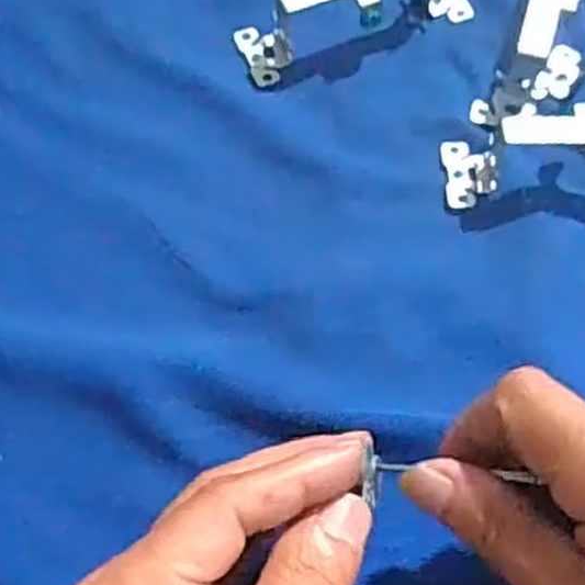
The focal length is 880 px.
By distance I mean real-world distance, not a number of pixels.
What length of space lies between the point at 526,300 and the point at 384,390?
6.9cm

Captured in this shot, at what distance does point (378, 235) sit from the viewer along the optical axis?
35.4 centimetres

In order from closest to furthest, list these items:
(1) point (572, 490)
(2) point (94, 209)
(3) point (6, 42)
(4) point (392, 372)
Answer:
(1) point (572, 490) → (4) point (392, 372) → (2) point (94, 209) → (3) point (6, 42)

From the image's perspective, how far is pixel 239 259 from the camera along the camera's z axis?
34.8 cm

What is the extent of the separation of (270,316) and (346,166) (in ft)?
0.254

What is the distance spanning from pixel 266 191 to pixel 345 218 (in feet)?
0.115

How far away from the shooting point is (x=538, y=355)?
330 millimetres

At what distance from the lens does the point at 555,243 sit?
354mm

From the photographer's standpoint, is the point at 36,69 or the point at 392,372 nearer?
the point at 392,372

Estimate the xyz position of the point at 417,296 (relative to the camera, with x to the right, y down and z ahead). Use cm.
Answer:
(4.8, 0.2, 34.0)

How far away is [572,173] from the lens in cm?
37.0

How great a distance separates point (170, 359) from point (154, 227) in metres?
0.059

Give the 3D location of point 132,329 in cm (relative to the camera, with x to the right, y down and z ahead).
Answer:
(-6.1, 1.4, 33.6)

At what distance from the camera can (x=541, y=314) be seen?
0.340m

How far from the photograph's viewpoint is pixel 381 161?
1.221 feet

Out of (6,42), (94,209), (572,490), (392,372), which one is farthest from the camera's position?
(6,42)

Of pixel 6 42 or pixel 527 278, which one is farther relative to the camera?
pixel 6 42

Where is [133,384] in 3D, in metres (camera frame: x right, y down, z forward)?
(-0.059, 0.034, 0.325)

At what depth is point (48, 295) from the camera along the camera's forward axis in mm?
344

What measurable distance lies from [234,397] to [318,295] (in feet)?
0.170

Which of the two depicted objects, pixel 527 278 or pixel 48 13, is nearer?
pixel 527 278

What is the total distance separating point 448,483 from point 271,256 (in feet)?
0.428

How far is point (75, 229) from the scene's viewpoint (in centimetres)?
35.8
